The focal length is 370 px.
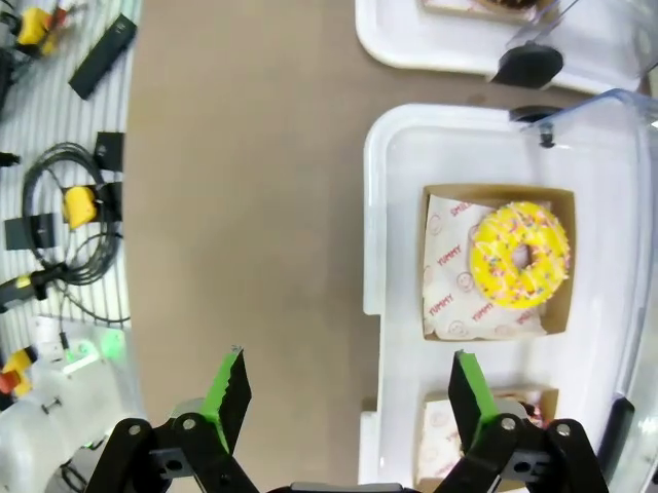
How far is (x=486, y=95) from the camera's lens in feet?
0.989

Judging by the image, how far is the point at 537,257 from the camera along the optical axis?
28.8 centimetres

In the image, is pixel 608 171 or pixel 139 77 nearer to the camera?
pixel 608 171

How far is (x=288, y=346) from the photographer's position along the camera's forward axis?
0.352 meters

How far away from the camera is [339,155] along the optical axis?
32.5 centimetres

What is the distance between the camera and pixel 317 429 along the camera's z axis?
36.1 cm

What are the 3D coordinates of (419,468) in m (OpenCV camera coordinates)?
(0.097, 0.229, 0.346)

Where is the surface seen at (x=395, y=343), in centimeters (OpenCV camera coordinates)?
(6.0, 8.2, 33.2)

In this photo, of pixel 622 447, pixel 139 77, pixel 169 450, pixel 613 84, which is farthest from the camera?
pixel 139 77

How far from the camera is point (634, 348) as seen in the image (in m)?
0.297

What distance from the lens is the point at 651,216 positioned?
28.1cm

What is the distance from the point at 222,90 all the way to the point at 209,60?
0.040m

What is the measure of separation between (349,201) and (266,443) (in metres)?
0.270

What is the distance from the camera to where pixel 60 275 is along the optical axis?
0.505 metres

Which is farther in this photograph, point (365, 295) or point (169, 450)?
point (365, 295)

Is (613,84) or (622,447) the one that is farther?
(613,84)

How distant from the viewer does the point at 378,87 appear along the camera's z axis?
313mm

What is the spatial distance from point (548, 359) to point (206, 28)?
48.6 cm

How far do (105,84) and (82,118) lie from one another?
6.8cm

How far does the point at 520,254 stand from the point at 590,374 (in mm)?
172

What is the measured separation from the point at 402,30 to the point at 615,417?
334 mm

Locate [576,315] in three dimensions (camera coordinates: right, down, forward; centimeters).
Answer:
(24.7, 6.1, 31.4)

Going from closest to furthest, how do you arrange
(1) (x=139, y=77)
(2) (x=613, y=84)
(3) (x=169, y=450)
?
(3) (x=169, y=450), (2) (x=613, y=84), (1) (x=139, y=77)
